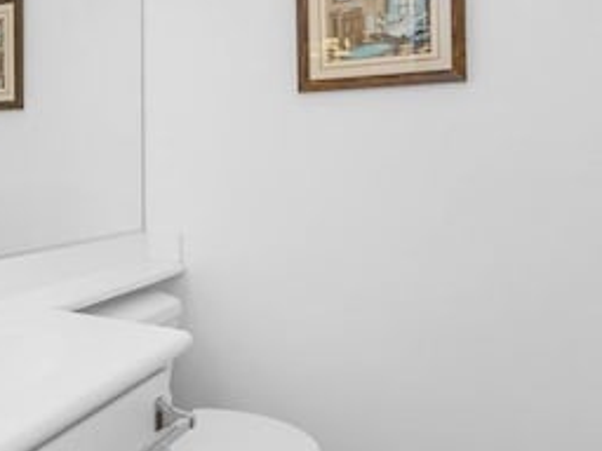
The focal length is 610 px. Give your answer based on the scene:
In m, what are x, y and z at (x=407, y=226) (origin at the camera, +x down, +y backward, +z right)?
(-0.01, -1.91, 0.28)

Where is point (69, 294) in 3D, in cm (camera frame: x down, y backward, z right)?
(19, -158, -63)

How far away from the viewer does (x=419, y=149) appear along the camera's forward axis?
1874 millimetres

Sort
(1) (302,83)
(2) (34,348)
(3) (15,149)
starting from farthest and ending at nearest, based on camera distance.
(1) (302,83) → (3) (15,149) → (2) (34,348)

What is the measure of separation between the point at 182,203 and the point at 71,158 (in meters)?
0.44

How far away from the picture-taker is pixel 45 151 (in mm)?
1690

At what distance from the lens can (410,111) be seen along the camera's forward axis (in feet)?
6.13

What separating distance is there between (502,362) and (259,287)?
0.70 m

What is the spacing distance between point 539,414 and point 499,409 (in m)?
0.09

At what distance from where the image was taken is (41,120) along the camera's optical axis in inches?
65.8

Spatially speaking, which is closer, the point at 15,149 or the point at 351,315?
the point at 15,149

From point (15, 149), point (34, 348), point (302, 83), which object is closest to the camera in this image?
point (34, 348)

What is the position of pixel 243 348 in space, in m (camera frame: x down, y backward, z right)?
(0.40, -2.08, -0.21)

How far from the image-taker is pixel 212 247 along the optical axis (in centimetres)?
208

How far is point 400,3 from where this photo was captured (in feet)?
5.99

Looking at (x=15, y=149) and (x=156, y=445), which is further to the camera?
(x=15, y=149)

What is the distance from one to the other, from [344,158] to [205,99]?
0.51 m

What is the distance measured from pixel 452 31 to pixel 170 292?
3.96ft

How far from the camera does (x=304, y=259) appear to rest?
1.99m

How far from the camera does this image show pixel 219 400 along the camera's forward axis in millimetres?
2115

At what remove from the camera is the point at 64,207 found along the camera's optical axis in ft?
5.80

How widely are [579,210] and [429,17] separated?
0.64 meters
